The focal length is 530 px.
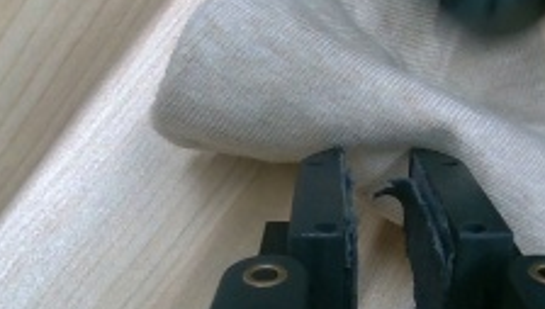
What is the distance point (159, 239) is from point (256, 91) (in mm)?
51

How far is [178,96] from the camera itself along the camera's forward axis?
10.3cm

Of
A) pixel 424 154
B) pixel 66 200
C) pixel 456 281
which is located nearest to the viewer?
pixel 456 281

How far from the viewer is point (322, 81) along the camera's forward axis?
95 millimetres

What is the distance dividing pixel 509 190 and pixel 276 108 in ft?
0.145

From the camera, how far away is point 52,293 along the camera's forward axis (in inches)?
4.93

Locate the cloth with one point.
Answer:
(336,57)

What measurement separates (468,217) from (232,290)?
1.37 inches

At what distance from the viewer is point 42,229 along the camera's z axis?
0.429 feet

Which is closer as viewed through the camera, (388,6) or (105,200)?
(388,6)

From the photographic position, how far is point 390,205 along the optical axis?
10.7 cm

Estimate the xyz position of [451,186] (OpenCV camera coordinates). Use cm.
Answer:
(2.9, 0.5, 8.2)

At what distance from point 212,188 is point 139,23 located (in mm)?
52

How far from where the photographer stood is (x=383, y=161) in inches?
3.98

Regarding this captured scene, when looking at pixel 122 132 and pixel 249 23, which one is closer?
pixel 249 23

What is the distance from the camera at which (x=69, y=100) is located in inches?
5.65

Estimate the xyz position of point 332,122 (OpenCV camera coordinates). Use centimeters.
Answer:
(1.1, -0.6, 9.6)

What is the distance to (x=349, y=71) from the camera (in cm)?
9.4
